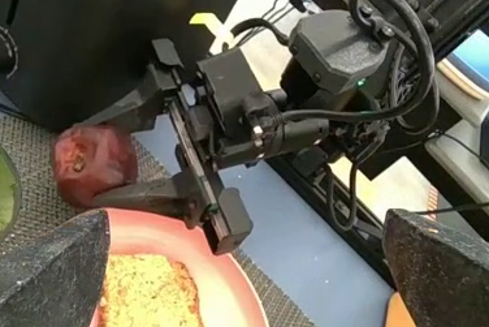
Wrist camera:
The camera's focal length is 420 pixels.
The true width of the small dark red apple is 6.0 cm.
The camera is separated from the small dark red apple by 29.8 cm.
